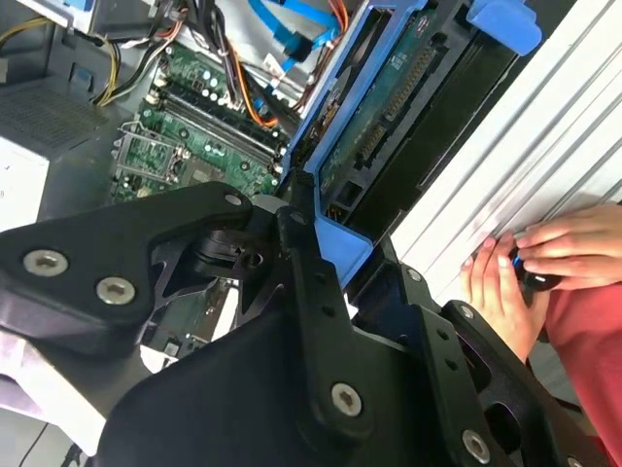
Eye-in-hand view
For this image, is the point at column 516, row 85 less than 0.8 metres away from the camera? (Y/N) Y
Please tell me the depth of the point at column 397, row 177 as seen from the camera. (Unit: m) Just the number. 0.124
Under 0.05 metres from the camera, the point at column 535, row 436? (Y/N) N
